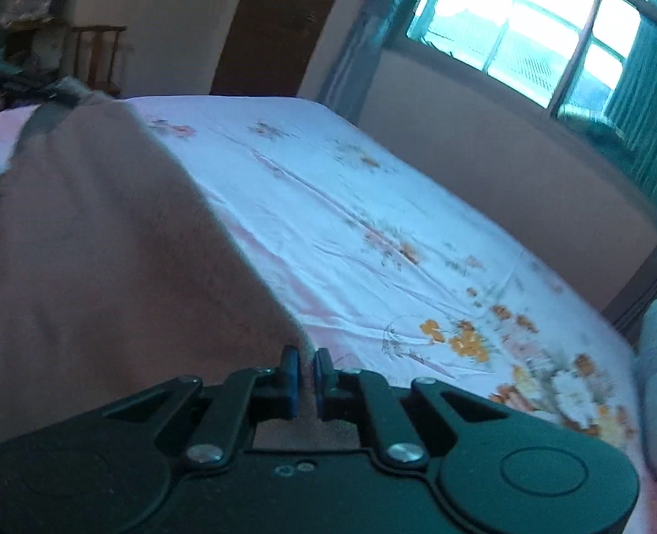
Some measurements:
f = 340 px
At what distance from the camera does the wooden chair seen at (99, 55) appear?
1.25 m.

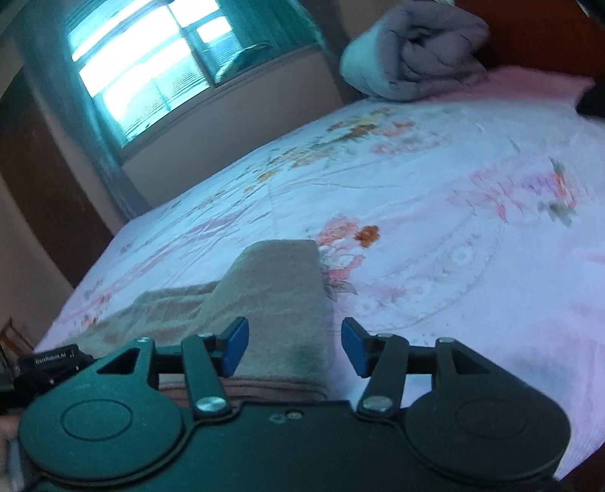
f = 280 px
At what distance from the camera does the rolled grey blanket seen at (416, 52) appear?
0.60 m.

